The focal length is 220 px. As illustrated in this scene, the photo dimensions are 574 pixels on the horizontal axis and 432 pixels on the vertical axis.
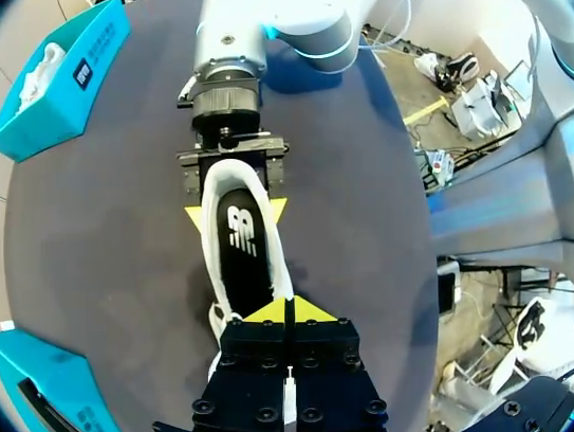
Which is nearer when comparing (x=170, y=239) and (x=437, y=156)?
(x=170, y=239)

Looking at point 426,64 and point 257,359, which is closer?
point 257,359

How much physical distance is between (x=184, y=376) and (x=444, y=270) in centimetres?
104.5

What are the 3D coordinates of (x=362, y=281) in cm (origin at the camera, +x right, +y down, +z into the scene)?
(11.0, 9.6, 30.7)

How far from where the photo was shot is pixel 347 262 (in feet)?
1.01

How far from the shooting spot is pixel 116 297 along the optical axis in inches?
9.57

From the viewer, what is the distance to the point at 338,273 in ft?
1.00

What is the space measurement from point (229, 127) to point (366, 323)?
1.046ft

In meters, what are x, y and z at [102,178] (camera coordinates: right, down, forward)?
(-0.304, -0.059, 0.270)

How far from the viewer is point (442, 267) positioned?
838 millimetres

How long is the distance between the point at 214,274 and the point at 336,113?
32.3 centimetres

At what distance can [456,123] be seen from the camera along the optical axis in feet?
4.98

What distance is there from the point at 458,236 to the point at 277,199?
0.61m

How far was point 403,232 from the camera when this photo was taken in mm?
334

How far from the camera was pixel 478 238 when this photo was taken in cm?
47.1

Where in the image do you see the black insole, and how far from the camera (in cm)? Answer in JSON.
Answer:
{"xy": [242, 249], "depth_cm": 25.5}

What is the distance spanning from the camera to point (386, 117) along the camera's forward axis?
37.7cm

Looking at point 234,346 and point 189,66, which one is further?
point 189,66
